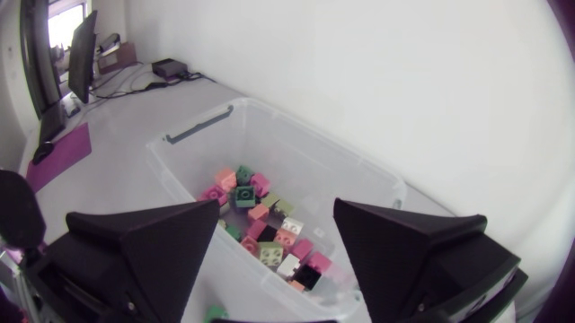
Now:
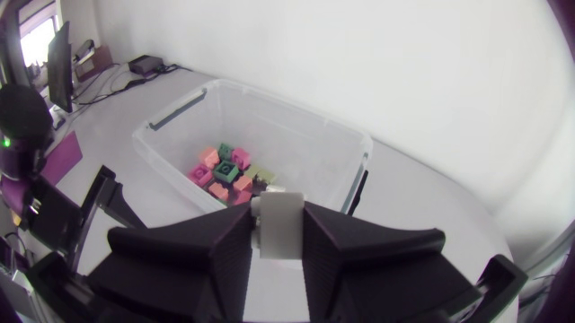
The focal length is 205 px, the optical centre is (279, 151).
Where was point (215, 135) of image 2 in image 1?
[234, 155]
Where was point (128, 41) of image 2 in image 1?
[155, 42]
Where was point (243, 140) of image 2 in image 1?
[264, 166]
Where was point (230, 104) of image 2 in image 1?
[256, 126]
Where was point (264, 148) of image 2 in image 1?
[287, 178]
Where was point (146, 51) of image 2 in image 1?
[171, 55]
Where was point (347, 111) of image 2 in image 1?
[371, 145]
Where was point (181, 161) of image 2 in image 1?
[194, 179]
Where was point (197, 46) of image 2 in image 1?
[224, 57]
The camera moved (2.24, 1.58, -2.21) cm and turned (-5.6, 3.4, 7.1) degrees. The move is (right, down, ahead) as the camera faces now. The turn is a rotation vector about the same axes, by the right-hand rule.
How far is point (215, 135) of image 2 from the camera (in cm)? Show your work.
Match in image 1: (234, 155)
Lens distortion: small
Corrected for the turn = (234, 155) rotated by (5.6, -3.4, -7.1) degrees = (221, 141)
Shift in x = 221 - 215 = 6 px, too small to triangulate
Depth: about 38.1 cm
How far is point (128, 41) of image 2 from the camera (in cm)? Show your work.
Match in image 1: (155, 42)
Lens distortion: too large to triangulate
Depth: about 97.4 cm
